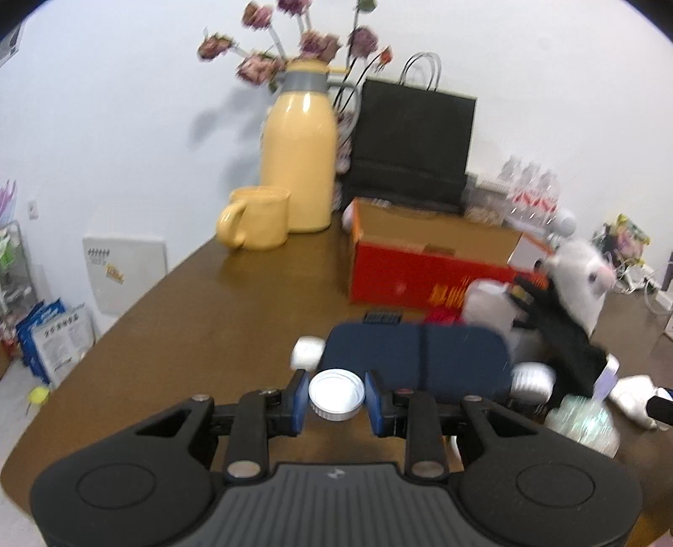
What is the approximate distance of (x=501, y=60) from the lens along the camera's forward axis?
539 mm

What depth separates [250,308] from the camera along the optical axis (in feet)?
1.025

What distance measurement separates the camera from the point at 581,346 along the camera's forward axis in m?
0.186

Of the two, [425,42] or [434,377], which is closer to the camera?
[434,377]

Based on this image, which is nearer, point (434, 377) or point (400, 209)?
point (434, 377)

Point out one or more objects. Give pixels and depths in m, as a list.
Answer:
- navy zip pouch (420,357): 0.209 m
- small white cap (336,393): 0.138 m
- yellow mug (258,223): 0.435 m
- wooden table (218,319): 0.288 m

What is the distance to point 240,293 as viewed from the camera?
33.5 cm

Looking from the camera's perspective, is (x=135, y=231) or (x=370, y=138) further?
(x=135, y=231)

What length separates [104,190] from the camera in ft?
2.591

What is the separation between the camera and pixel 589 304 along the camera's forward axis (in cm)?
19.6

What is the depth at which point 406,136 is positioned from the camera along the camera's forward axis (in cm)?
59.2

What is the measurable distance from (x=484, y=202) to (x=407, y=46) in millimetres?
440

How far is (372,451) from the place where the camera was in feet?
0.597

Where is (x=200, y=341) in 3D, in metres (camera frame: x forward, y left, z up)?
(0.256, 0.120, -0.033)

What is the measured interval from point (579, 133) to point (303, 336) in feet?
3.108

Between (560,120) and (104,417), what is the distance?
1.070m

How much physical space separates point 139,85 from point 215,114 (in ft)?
1.026

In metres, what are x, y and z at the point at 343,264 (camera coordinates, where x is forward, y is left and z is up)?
(0.434, -0.009, 0.054)
